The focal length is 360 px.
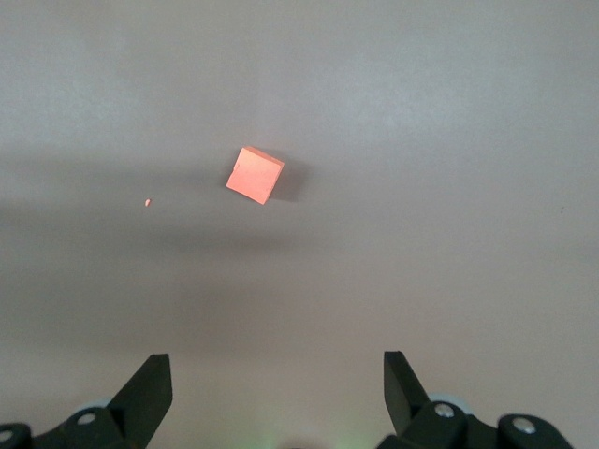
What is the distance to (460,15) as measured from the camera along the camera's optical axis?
19.34 inches

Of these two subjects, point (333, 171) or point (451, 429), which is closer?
point (451, 429)

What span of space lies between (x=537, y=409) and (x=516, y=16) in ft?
2.098

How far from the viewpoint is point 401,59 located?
0.511m

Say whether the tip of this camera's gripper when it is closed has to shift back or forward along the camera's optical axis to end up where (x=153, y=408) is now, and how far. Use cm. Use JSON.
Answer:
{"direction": "back", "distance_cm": 3.1}

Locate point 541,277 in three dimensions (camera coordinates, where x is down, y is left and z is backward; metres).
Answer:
(0.082, -0.383, -0.574)

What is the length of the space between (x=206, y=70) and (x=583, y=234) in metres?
0.625

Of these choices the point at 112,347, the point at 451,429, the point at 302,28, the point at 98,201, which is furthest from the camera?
the point at 112,347

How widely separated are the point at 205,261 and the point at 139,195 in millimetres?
151

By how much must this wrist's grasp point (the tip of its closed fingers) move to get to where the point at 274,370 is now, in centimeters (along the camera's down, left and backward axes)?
(20.4, 3.9, -49.2)

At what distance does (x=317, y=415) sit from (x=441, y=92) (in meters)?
0.595

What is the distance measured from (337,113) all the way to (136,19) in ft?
1.064

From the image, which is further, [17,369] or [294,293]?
[17,369]

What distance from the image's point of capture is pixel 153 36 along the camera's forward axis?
528mm

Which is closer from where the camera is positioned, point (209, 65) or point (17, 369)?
point (209, 65)

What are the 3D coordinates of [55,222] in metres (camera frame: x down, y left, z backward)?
(-0.007, 0.421, -0.613)

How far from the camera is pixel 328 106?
53.5cm

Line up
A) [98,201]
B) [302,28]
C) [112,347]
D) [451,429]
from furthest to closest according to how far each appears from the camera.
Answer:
[112,347] → [98,201] → [302,28] → [451,429]

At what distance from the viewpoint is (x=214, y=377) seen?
670mm

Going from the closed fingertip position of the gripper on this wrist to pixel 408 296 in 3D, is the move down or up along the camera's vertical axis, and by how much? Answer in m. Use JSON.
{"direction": "down", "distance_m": 0.057}

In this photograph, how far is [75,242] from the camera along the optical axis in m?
0.620

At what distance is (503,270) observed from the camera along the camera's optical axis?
0.576 m

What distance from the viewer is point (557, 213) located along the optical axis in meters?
0.548

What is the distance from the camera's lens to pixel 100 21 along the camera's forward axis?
52.7 cm

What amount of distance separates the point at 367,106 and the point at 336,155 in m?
0.084

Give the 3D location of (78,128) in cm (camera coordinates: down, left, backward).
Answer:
(-15.5, 35.5, -57.0)

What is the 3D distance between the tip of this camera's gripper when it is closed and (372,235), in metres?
0.435
